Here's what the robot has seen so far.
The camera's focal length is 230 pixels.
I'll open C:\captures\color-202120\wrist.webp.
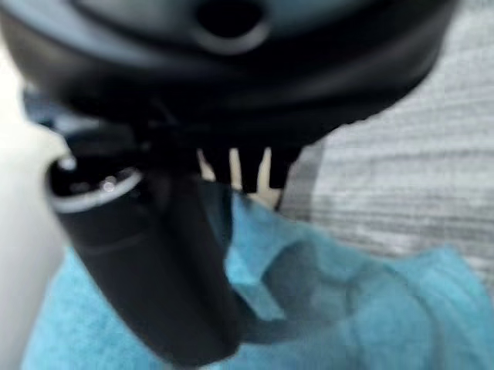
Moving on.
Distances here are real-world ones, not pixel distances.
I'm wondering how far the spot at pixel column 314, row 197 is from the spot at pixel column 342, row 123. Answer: 33.2 centimetres
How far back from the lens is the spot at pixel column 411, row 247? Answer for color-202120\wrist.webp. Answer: 28.6 centimetres
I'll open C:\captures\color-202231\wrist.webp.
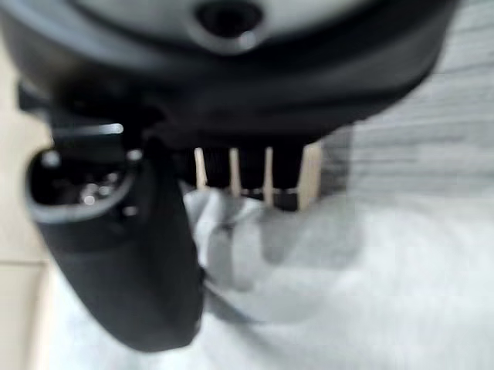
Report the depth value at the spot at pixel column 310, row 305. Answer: 12.8 centimetres
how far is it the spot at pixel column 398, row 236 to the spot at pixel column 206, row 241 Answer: 11.2 centimetres
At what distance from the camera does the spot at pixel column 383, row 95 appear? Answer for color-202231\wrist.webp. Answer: 6.4 centimetres
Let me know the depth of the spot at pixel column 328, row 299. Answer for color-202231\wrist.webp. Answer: 12.7 centimetres
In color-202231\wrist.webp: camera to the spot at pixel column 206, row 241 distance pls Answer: 14.3 centimetres
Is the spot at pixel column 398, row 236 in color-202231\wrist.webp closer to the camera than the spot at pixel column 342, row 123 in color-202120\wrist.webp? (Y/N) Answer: N
